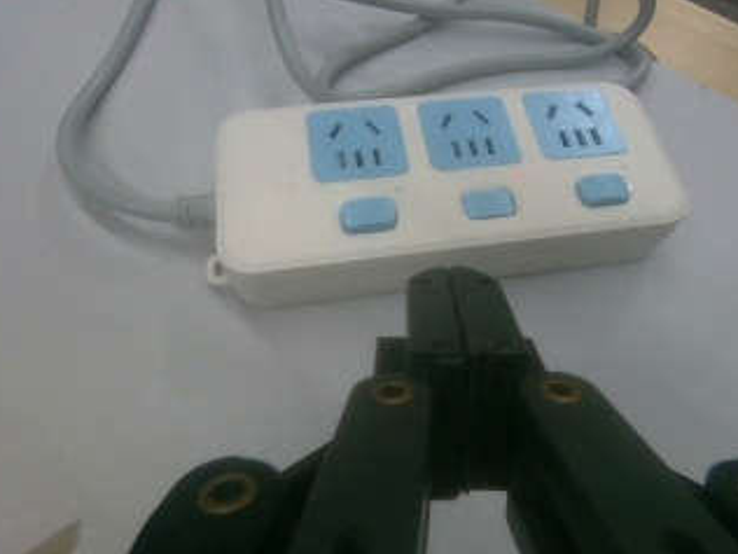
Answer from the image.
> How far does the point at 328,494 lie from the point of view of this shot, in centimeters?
Looks like 5.3 cm.
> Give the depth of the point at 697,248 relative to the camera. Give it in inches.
7.9 in from the camera.
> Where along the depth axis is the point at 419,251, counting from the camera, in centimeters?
The camera is 16.6 cm from the point at 419,251.
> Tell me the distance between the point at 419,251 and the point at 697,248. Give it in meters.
The distance is about 0.124 m.
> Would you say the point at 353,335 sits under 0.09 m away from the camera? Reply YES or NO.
NO
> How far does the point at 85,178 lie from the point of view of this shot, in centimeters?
The camera is 20.0 cm from the point at 85,178.
